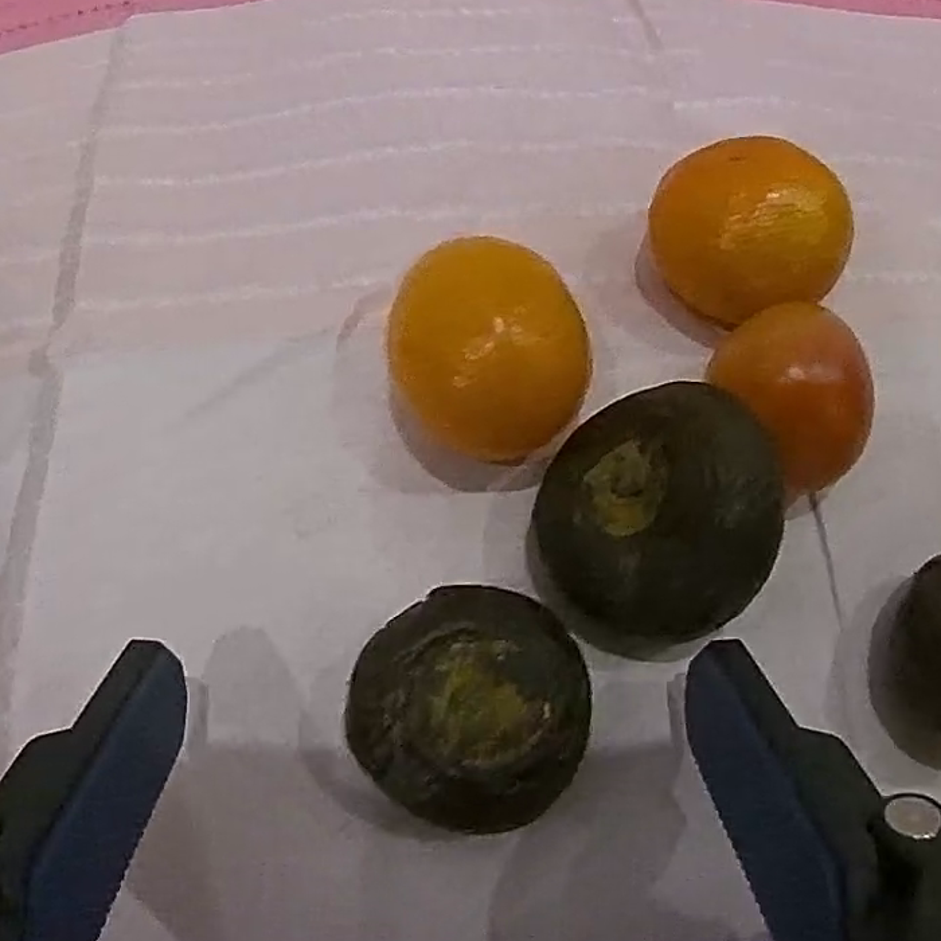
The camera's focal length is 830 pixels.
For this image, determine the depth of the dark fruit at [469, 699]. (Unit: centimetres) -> 10.8
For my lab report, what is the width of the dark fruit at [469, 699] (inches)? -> 1.4
